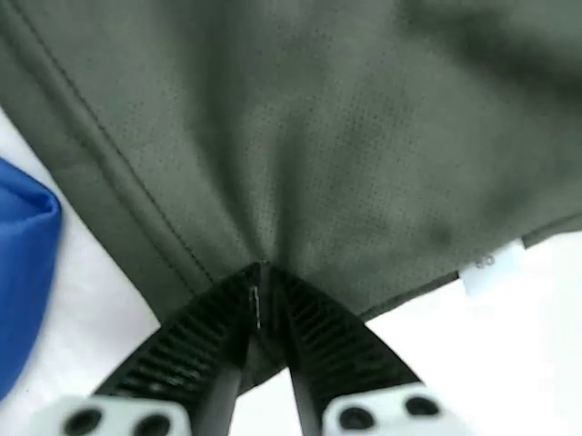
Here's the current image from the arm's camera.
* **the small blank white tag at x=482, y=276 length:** 1.8 cm
